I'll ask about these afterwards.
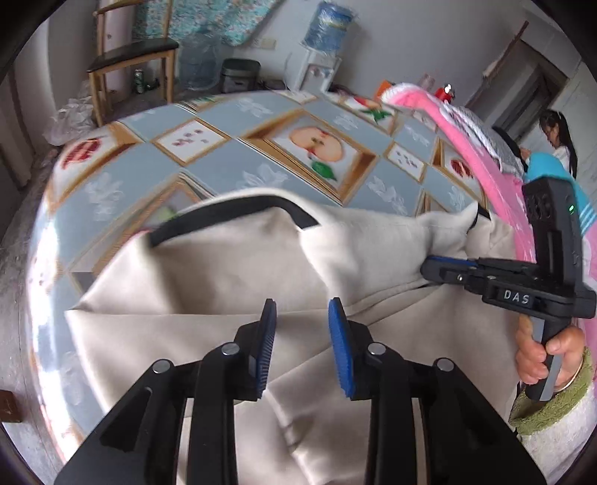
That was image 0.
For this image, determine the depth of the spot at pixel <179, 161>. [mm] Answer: 186 millimetres
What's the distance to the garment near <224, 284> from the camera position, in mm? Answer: 145 millimetres
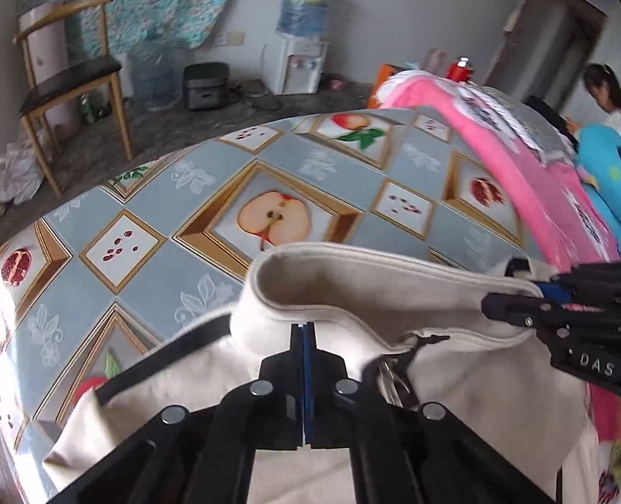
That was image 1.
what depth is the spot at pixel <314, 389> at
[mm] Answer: 80 millimetres
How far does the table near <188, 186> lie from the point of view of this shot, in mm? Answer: 260 millimetres
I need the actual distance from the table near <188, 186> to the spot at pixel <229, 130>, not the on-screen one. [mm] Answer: 1022 millimetres
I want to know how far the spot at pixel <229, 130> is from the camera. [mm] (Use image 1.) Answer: 1130 millimetres
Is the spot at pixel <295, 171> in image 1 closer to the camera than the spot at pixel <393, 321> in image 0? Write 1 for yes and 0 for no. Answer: 0
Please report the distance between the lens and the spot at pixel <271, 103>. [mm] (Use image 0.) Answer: 278 millimetres
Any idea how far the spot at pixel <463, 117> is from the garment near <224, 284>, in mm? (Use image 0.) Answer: 894 millimetres
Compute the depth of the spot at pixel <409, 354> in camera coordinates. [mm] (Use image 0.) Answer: 139 millimetres
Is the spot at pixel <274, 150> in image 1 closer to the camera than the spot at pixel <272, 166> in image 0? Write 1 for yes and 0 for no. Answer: 0
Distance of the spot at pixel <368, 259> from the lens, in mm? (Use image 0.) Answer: 157 millimetres
